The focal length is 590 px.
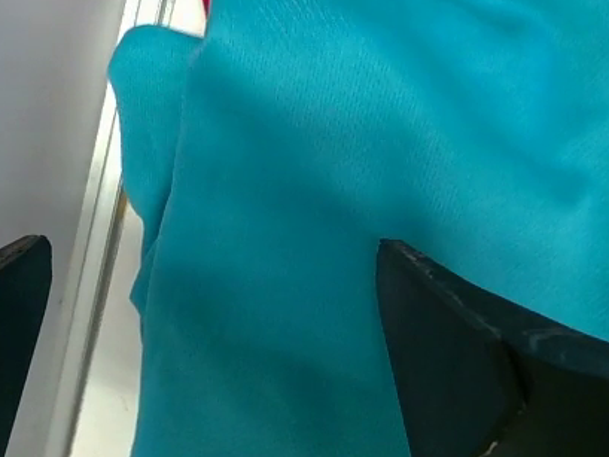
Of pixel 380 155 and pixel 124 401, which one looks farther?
pixel 124 401

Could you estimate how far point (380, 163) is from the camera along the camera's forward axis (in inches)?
6.18

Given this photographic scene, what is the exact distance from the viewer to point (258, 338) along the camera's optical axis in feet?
0.546

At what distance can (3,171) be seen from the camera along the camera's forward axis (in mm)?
212

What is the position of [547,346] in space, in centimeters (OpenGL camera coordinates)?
(3.3, -1.6, -8.5)

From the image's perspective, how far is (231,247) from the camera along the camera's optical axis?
0.536 feet

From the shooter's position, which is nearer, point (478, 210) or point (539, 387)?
point (539, 387)

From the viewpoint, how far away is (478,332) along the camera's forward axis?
92 millimetres

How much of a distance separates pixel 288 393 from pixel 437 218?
2.49 inches

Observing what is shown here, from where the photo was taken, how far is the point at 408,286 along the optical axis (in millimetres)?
127

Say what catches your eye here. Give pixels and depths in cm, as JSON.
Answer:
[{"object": "teal tee", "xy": [392, 121], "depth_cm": 15.5}, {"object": "metal rail", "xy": [106, 227], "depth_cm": 24.5}]

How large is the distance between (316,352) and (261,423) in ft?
0.085

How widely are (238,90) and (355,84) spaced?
1.20 inches

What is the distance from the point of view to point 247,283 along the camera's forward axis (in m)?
0.165

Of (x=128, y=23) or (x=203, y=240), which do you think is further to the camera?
(x=128, y=23)

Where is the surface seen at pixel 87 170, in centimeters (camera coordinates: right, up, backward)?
(-9.5, 2.5, -24.6)

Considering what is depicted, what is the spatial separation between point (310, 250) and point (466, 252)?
41mm

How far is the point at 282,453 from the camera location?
0.550 ft
